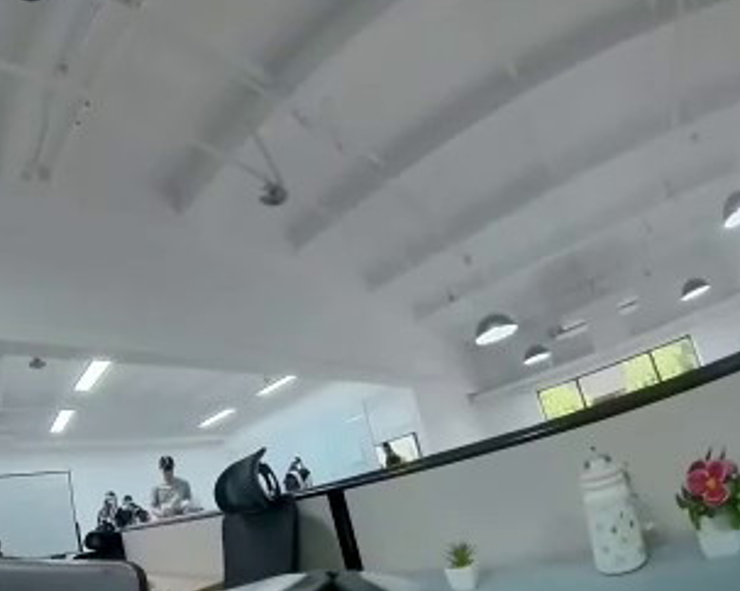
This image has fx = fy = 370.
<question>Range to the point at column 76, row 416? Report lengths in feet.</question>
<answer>around 13.6 ft</answer>
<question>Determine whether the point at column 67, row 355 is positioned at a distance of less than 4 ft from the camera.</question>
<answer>no</answer>
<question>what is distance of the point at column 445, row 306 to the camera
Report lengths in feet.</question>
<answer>around 17.9 ft</answer>
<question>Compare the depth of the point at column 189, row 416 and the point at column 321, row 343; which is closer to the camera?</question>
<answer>the point at column 321, row 343</answer>
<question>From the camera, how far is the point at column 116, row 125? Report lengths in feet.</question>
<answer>around 7.3 ft</answer>
